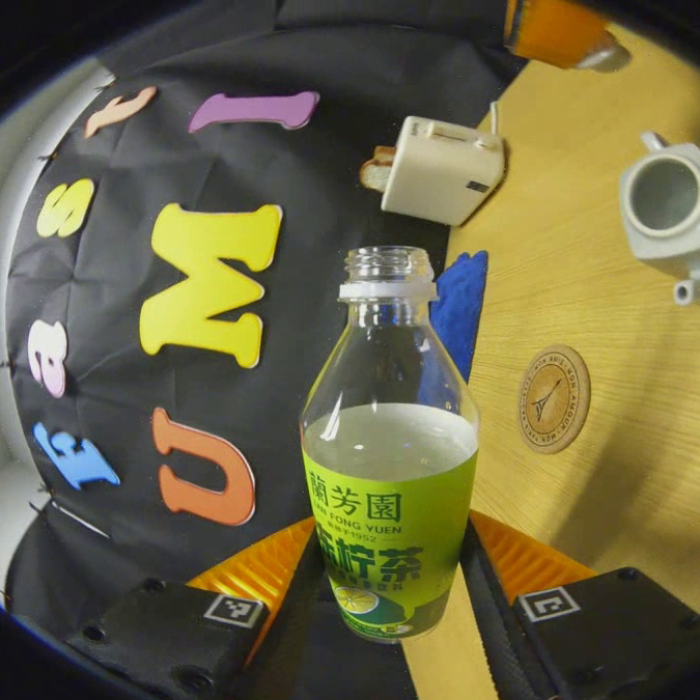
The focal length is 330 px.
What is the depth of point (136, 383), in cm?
57.5
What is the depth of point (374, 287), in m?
0.089
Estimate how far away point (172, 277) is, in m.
0.516
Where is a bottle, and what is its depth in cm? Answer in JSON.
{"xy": [389, 421], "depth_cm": 8.7}
